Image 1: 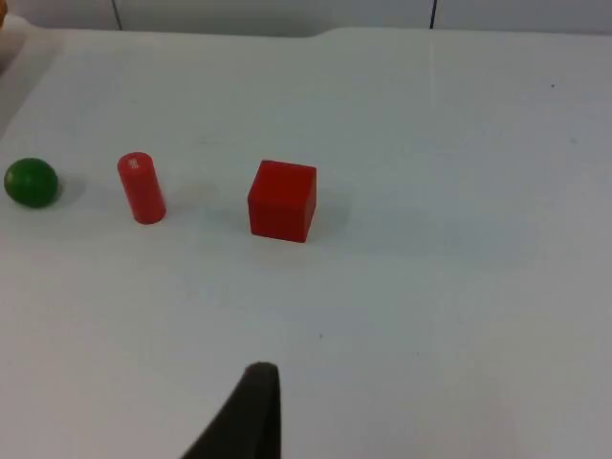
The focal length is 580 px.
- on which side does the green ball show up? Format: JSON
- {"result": "left"}
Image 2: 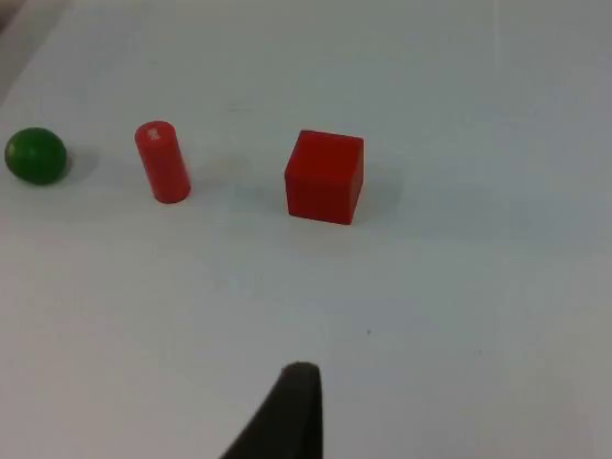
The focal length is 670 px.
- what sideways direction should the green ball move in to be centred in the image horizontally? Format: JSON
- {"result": "right"}
